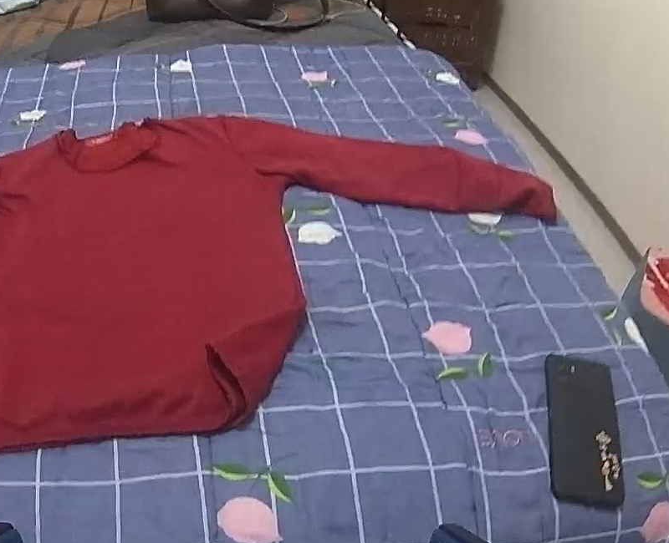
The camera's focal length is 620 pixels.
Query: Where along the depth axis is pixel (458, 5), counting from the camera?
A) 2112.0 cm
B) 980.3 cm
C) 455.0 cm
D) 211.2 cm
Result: D
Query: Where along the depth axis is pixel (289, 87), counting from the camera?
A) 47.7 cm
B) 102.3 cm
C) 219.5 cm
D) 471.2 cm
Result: B
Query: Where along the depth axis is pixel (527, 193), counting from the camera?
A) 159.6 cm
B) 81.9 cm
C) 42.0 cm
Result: B
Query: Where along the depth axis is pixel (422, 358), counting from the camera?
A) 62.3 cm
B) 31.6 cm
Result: A
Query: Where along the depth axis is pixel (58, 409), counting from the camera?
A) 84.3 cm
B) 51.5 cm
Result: B
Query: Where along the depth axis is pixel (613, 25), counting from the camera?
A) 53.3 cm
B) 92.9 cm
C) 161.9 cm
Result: C
